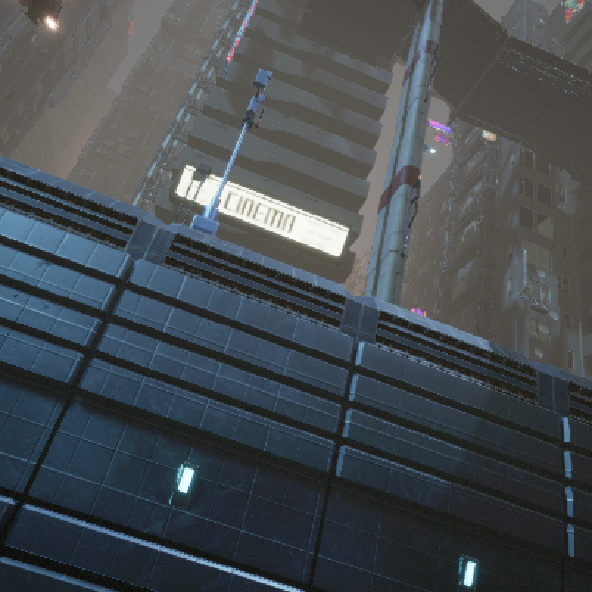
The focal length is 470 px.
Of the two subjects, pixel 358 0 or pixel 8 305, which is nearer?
pixel 8 305

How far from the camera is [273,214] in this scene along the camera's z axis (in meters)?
28.0

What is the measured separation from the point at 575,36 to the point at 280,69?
32.3 metres

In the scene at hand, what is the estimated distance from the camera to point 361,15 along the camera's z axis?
34.9m

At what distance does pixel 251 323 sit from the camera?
37.7ft

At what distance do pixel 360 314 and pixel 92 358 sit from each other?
23.3 ft

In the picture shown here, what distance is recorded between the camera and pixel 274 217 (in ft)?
91.8

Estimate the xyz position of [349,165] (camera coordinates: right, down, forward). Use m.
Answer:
(3.44, -8.73, 33.81)

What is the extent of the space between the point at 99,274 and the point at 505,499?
36.9 ft

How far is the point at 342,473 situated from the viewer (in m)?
10.4

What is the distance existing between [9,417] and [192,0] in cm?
8643

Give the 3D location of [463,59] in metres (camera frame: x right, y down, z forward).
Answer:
(10.73, -15.38, 34.20)

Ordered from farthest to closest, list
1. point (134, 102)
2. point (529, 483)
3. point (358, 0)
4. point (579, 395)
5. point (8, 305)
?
1. point (134, 102)
2. point (358, 0)
3. point (579, 395)
4. point (529, 483)
5. point (8, 305)

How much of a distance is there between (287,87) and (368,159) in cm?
773

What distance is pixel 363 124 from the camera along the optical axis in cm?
3531

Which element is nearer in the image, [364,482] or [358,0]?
[364,482]

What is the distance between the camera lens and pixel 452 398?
1239 centimetres

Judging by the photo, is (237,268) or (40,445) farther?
(237,268)

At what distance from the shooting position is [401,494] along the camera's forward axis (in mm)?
10672

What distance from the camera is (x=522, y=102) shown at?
34.7m

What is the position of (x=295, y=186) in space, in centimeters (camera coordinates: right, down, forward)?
(-25, -711, 3217)

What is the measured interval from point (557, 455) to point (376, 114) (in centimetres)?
3020

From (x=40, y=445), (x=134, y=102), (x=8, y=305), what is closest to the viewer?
(x=40, y=445)
